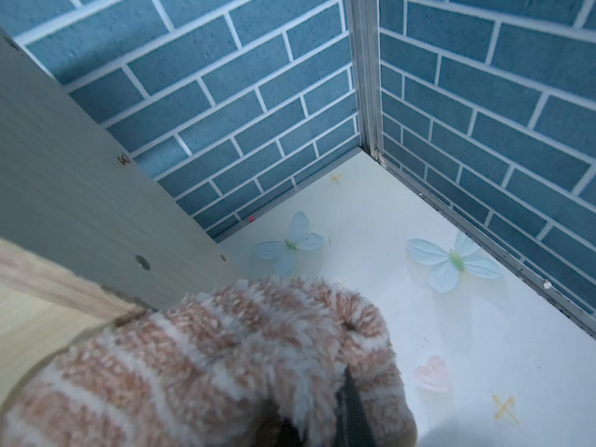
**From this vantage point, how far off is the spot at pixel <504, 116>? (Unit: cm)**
About 26.8 cm.

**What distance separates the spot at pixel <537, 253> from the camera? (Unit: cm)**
Estimated at 31.5 cm.

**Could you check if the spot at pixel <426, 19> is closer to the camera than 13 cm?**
no

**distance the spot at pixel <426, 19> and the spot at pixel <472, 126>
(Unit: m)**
Estimated: 0.135 m.

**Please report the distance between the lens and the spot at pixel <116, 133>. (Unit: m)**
The depth is 0.328 m.

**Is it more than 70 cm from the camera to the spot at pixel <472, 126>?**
no

